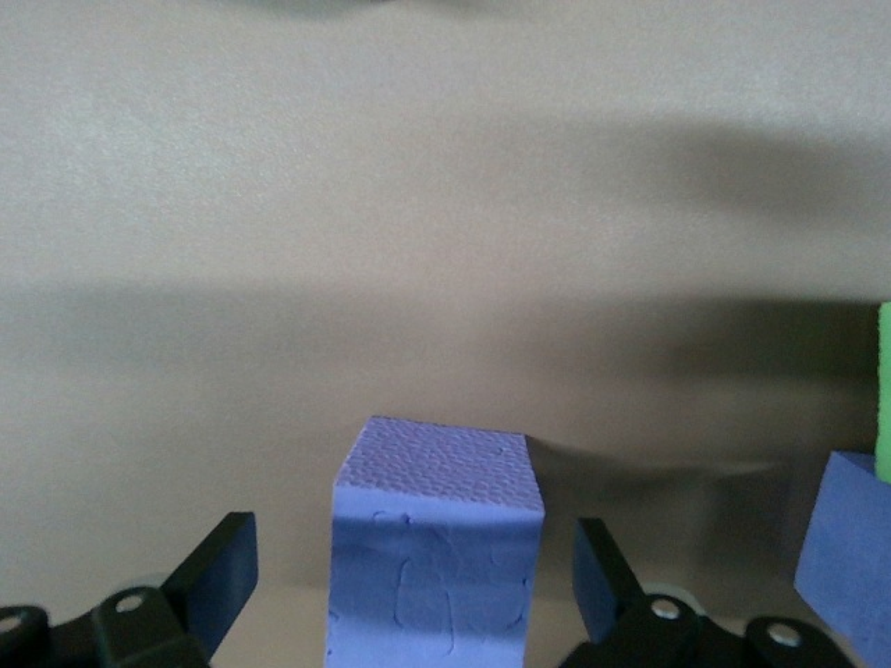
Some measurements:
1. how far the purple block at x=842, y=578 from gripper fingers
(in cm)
15.1
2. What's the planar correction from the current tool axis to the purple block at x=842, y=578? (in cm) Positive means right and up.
(+14.8, -2.3)
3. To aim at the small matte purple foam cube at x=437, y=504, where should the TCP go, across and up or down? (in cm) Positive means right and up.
(+0.7, +1.9)
